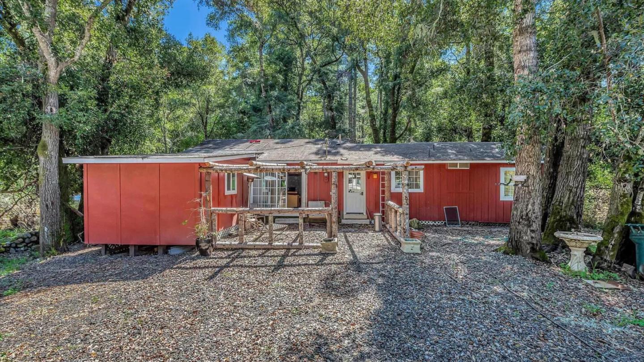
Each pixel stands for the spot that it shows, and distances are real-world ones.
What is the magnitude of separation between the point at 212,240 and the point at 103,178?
3.13 m

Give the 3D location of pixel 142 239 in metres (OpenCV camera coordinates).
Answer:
(-4.32, 1.41, 6.48)

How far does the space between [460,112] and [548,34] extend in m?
6.56

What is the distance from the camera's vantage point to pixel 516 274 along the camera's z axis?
4.86 m

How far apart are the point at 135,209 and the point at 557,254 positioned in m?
9.82

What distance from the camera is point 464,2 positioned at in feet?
22.0

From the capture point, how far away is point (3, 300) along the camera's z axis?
13.8 feet

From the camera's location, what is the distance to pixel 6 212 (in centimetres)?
845

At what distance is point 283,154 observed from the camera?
1044cm

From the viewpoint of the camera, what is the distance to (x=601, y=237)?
193 inches

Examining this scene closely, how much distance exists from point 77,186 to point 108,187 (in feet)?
11.9

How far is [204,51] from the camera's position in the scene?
46.1 feet

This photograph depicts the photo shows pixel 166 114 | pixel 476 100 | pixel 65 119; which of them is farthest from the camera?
pixel 166 114

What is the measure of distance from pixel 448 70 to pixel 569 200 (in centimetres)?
1014

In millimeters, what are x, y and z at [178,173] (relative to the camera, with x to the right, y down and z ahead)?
(-3414, -186, 6383)

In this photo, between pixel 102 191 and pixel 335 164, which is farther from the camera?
pixel 335 164

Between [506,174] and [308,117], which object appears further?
[308,117]

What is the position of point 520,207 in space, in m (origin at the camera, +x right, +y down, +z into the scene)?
(4.31, 0.58, 5.84)

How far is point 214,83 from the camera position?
20.5m

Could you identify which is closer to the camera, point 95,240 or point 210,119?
point 95,240

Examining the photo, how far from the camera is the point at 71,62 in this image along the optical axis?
261 inches

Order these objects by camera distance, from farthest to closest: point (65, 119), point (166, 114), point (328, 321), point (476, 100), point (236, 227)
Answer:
point (166, 114) > point (476, 100) > point (236, 227) > point (65, 119) > point (328, 321)

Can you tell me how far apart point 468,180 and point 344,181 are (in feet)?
14.7
